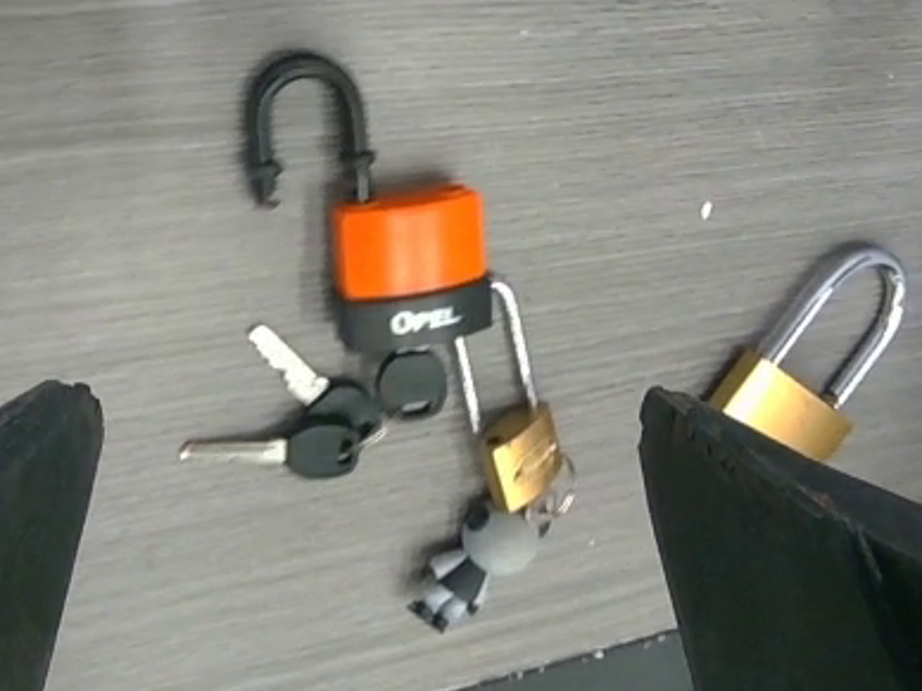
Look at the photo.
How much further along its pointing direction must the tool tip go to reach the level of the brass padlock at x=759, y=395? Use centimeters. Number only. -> 10.5
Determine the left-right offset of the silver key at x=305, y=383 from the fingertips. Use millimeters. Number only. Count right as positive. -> -22
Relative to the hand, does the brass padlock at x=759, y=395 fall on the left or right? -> right
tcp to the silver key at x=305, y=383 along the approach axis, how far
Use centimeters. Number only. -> 8.0
